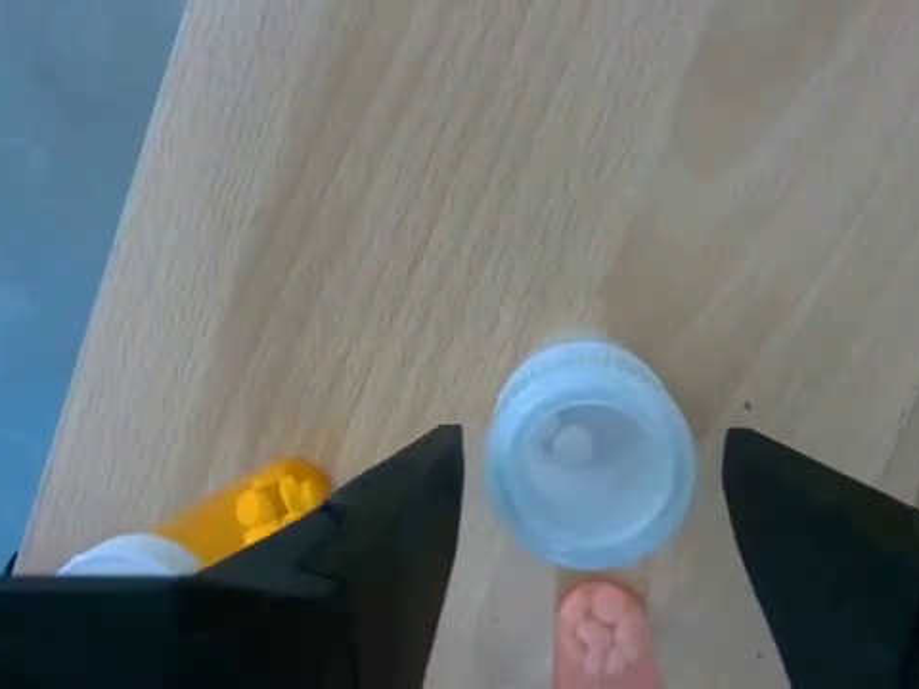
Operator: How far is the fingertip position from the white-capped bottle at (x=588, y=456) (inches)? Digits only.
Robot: 0.9
